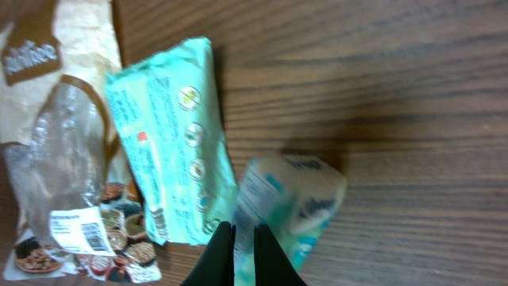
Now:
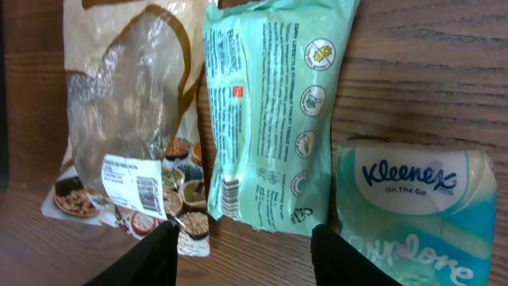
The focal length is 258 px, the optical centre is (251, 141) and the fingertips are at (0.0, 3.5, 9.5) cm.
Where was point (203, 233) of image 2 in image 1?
[151, 259]
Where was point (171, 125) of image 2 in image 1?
[101, 173]
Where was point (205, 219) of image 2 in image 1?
[151, 247]
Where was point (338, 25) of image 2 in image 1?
[196, 72]
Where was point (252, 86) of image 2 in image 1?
[151, 130]
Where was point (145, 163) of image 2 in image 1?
[85, 211]
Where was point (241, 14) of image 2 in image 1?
[128, 76]
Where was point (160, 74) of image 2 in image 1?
[82, 132]
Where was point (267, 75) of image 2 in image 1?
[158, 120]
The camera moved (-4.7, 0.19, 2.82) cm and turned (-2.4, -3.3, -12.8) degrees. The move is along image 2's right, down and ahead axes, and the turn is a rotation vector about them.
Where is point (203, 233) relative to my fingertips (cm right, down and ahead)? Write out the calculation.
In image 1: (151, 259)
Lens distortion: small
Corrected for the turn = (151, 259) rotated by (2.4, 3.3, 12.8) degrees = (148, 221)
Shift in x = 148 - 203 = -55 px
Pixels from centre = 148 - 251 = -103 px
Depth = (focal length * move right - pixels from centre * move ahead) / shift = (258 * (-4.7) - (-103) * 2.82) / (-55) = (-1212.6 - (-290.46)) / (-55) = -922.14 / (-55) = 16.8 cm
Right of the camera = (x - centre x) * depth / focal length = (203 - 251) * 16.8 / 258 = -3.1 cm
Down from the camera = (y - centre y) * depth / focal length = (233 - 141) * 16.8 / 258 = 6.0 cm
From the fingertips = (right, down, depth) - fingertips = (-3.1, 6.0, 16.8) - (0.0, 3.5, 9.5) = (-3.1, 2.5, 7.3) cm
Between the fingers? no
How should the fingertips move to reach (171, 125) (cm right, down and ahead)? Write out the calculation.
In image 1: (101, 173)
Lens distortion: small
Corrected for the turn = (101, 173) rotated by (2.4, 3.3, 12.8) degrees = (118, 130)
Shift in x = 118 - 171 = -53 px
Pixels from centre = 118 - 251 = -133 px
Depth = (focal length * move right - pixels from centre * move ahead) / shift = (258 * (-4.7) - (-133) * 2.82) / (-53) = (-1212.6 - (-375.06)) / (-53) = -837.54 / (-53) = 15.8 cm
Right of the camera = (x - centre x) * depth / focal length = (171 - 251) * 15.8 / 258 = -4.9 cm
Down from the camera = (y - centre y) * depth / focal length = (125 - 141) * 15.8 / 258 = -1.0 cm
From the fingertips = (right, down, depth) - fingertips = (-4.9, -1.0, 15.8) - (0.0, 3.5, 9.5) = (-4.9, -4.5, 6.3) cm
Between the fingers? no
